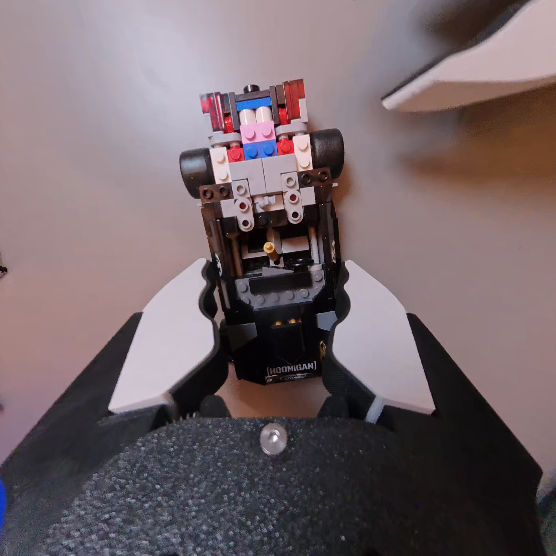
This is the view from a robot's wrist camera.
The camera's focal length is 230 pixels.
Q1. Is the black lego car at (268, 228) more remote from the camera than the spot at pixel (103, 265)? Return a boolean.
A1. false

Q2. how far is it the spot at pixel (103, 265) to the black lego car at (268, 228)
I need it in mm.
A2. 114 mm

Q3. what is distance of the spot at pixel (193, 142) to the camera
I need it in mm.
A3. 136 mm

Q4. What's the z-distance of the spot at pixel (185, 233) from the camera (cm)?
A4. 14.8 cm

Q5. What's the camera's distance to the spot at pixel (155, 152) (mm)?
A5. 138 mm

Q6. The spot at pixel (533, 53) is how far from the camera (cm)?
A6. 7.4 cm

